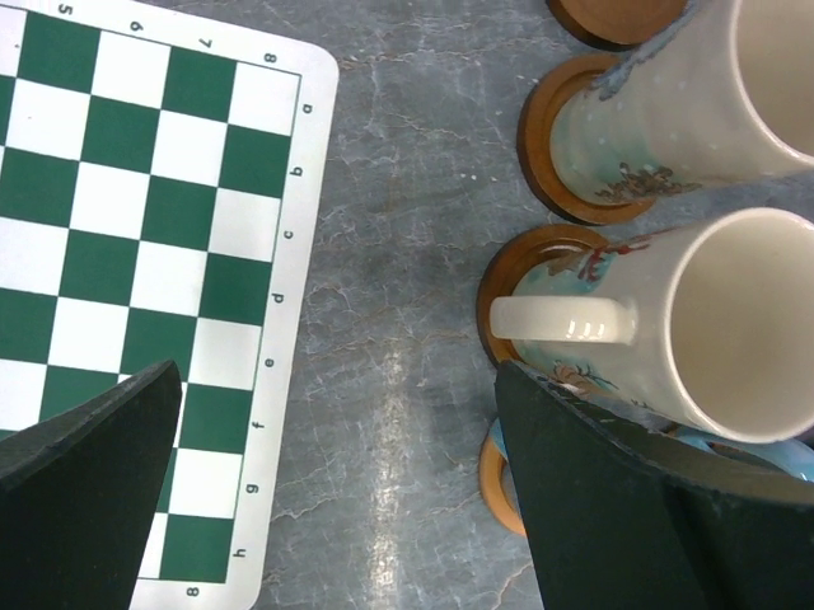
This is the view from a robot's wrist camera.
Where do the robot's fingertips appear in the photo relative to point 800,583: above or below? Above.
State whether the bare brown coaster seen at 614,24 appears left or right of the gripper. Right.
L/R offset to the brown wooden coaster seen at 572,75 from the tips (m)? 0.147 m to the right.
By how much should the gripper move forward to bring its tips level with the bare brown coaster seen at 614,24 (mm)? Around 285 mm.
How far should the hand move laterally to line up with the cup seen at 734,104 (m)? 0.153 m to the right.
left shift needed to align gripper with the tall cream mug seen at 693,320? No.
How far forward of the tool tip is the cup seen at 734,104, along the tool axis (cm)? Around 11.3 cm.
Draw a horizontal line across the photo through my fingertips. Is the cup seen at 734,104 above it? Yes.
